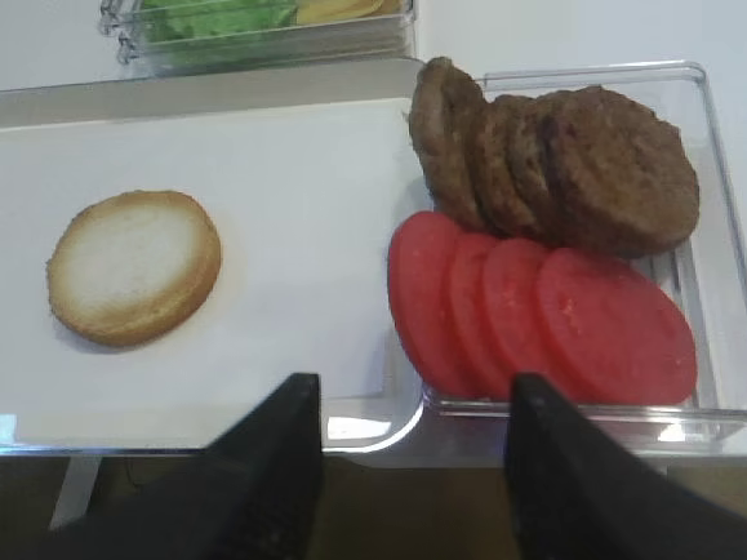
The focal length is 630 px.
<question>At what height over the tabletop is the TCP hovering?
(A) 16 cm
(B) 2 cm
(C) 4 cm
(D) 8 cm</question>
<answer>A</answer>
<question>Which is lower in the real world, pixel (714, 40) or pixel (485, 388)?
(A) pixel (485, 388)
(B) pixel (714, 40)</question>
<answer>B</answer>
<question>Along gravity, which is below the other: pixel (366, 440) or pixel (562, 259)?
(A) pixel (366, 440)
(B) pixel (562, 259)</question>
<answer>A</answer>
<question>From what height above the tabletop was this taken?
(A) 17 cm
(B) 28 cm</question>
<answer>B</answer>
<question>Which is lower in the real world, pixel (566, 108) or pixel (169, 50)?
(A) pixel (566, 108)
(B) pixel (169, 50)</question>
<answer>B</answer>
